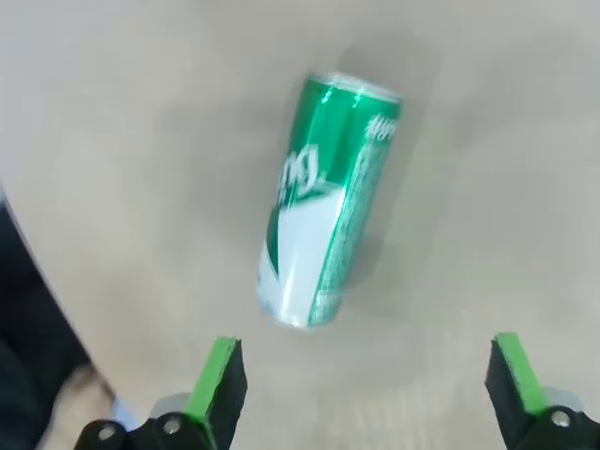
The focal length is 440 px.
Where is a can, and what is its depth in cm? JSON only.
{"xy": [348, 115], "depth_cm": 20.2}
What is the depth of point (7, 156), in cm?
31.4
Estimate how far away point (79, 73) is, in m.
0.28
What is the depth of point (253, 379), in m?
0.32
